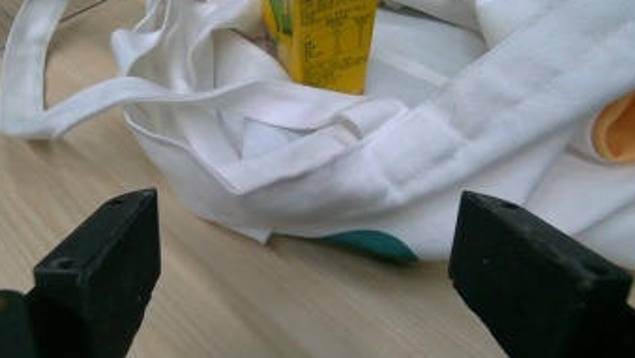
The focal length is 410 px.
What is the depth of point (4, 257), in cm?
19.3
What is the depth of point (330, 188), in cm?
15.2
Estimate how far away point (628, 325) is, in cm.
6.2
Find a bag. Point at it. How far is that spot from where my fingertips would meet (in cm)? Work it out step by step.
Where the fingertips would meet: pixel (297, 213), depth ≈ 11.2 cm
Bag: pixel (291, 158), depth ≈ 16.9 cm
Forward = object depth − fingertip depth = 16.9 − 11.2 = 5.7 cm
Right of the fingertips ≈ 0.2 cm
Down from the fingertips ≈ -1.8 cm
Total distance = √(forward² + right² + down²) = √(5.7² + 0.2² + (-1.8)²) = 6.0 cm
